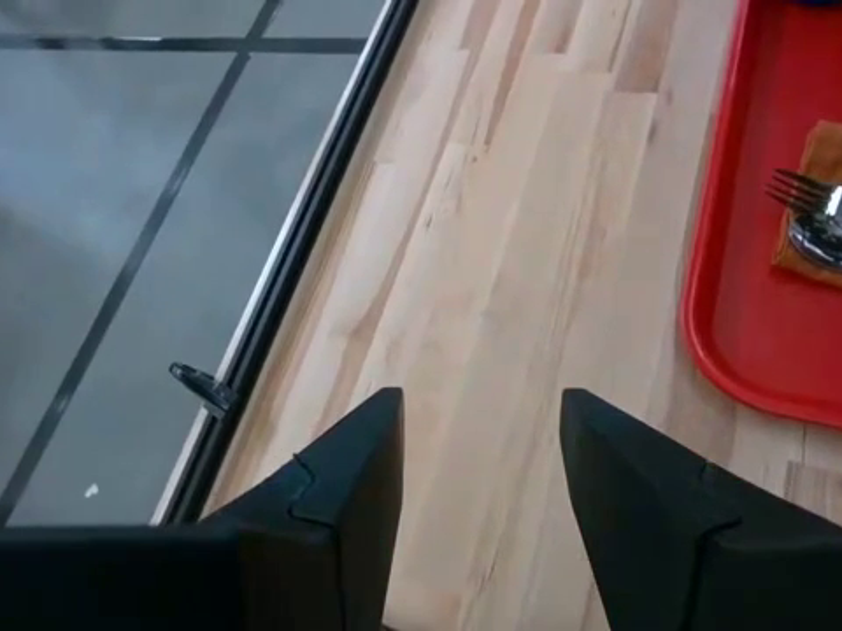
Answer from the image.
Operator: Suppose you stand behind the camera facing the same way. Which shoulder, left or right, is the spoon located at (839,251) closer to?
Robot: right
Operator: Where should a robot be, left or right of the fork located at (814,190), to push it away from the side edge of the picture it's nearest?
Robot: right
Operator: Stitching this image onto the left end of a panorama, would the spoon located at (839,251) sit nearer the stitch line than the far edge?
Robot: yes
